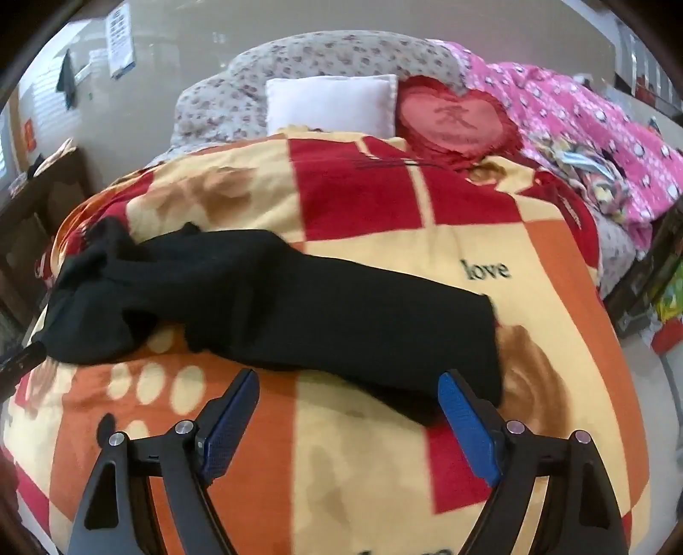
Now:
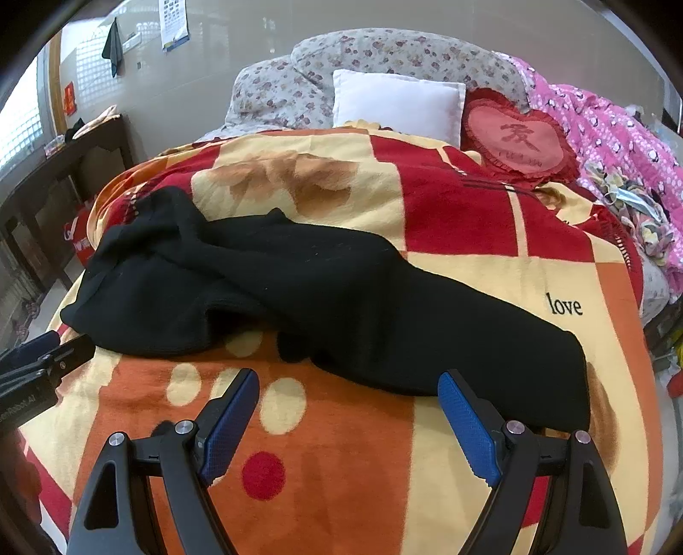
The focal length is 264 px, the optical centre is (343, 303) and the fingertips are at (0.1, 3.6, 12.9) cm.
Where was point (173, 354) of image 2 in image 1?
[111, 358]
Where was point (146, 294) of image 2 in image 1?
[93, 311]
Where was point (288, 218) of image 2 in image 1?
[200, 229]
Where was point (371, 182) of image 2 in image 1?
[267, 183]
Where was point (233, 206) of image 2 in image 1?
[160, 226]
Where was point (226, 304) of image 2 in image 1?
[144, 309]
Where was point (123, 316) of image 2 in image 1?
[77, 332]
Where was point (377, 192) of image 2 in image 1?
[275, 191]
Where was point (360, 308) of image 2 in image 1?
[235, 296]
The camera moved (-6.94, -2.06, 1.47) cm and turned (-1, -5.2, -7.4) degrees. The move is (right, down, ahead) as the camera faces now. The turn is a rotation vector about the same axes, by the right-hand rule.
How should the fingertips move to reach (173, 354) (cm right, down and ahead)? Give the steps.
Match in image 1: (111, 358)
Lens distortion: large, but it mostly cancels out here
With the camera's turn undone = (111, 358) rotated by (1, 5.2, 7.4) degrees = (147, 323)
Shift in y = 323 − 354 = -31 px
Pixels from centre = 323 − 303 = 20 px
Depth = (focal length × move down − pixels from centre × move ahead) / shift = (264 × (-2.06) − 20 × 1.47) / (-31) = (-543.84 − 29.4) / (-31) = -573.24 / (-31) = 18.5 cm
Right of the camera ≈ -14.3 cm
Down from the camera ≈ 4.3 cm
Offset = (right, down, depth) − fingertips = (-14.3, 4.3, 18.5) − (0.1, 3.6, 12.9) = (-14.4, 0.7, 5.6) cm
Would the fingertips close on that exact spot? no
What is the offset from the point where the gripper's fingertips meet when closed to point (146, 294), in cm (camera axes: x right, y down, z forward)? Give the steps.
Match in image 1: (93, 311)
Lens distortion: too large to triangulate
Depth ≈ 20.2 cm
Right of the camera ≈ -19.0 cm
Down from the camera ≈ -0.8 cm
Offset = (right, down, depth) − fingertips = (-19.0, -0.8, 20.2) − (0.1, 3.6, 12.9) = (-19.1, -4.4, 7.3) cm
Would the fingertips close on that exact spot? no
